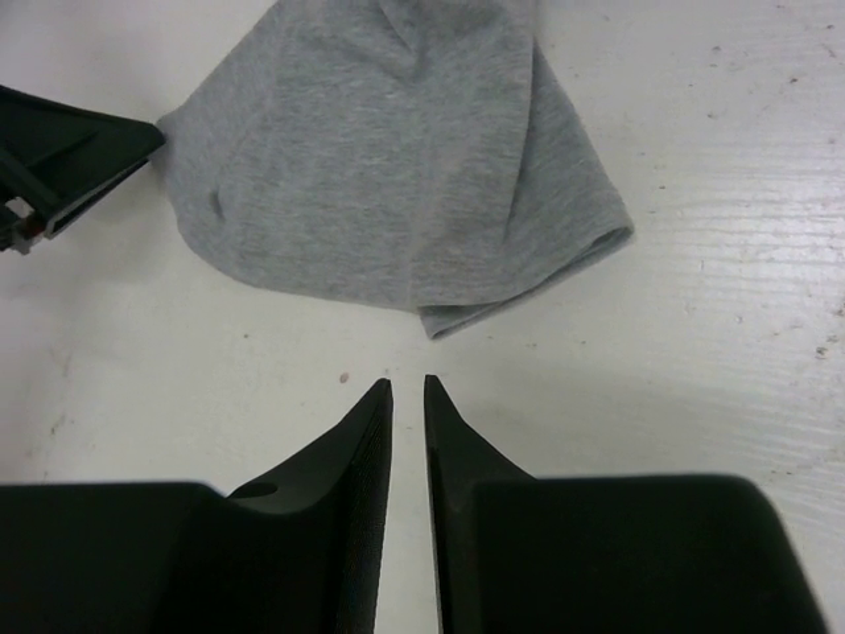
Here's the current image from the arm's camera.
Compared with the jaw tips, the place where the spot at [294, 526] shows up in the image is lower.
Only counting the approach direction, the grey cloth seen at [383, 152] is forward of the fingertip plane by 0.137 m.
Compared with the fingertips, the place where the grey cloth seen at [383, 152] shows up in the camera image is higher.
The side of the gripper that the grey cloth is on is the left.
